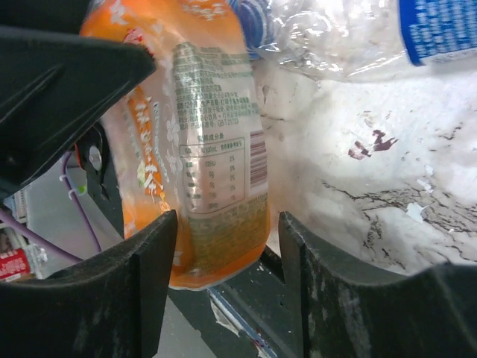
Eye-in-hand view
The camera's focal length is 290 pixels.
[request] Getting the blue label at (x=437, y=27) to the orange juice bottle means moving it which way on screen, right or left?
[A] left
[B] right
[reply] A
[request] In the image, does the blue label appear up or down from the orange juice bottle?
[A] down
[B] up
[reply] B
